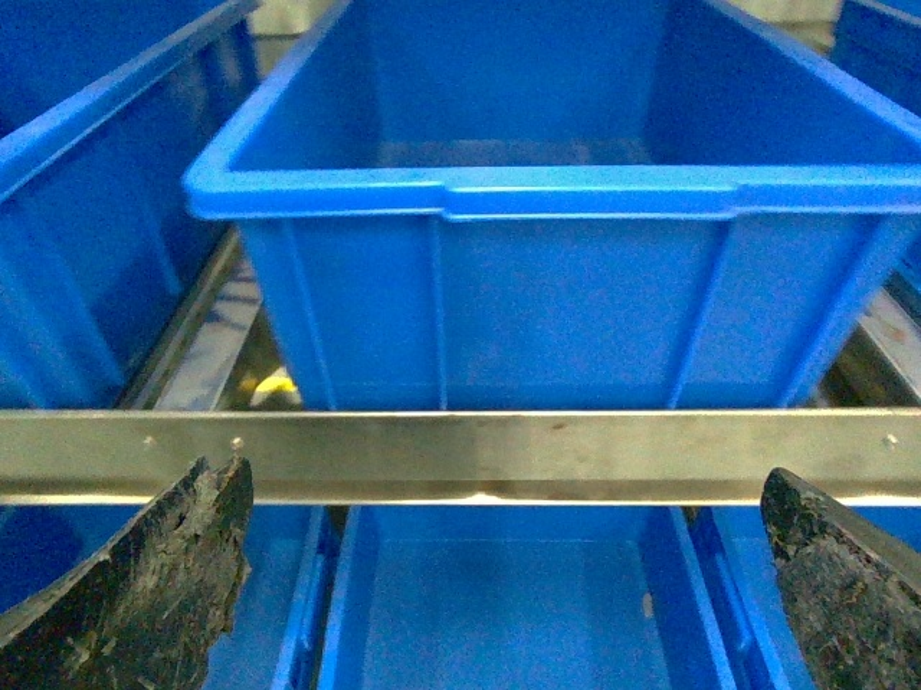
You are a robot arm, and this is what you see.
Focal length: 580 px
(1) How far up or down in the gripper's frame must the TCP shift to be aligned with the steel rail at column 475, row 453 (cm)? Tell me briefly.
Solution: You'd move 13.9 cm down.
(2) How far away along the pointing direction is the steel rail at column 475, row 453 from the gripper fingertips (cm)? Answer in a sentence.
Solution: In the pointing direction, the distance still to close between the jaws and the steel rail at column 475, row 453 is 17.2 cm.
